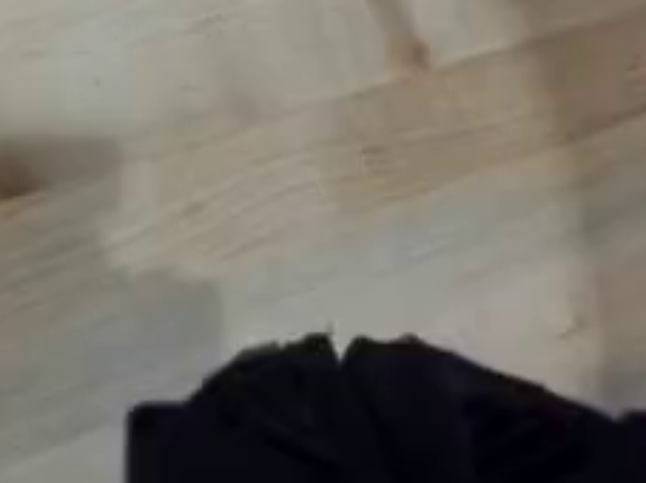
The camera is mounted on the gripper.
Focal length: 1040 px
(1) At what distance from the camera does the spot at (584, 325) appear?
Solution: The spot at (584, 325) appears at a camera distance of 460 mm.
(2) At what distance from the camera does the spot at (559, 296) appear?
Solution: The spot at (559, 296) appears at a camera distance of 455 mm.
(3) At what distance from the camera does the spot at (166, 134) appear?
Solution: The spot at (166, 134) appears at a camera distance of 384 mm.
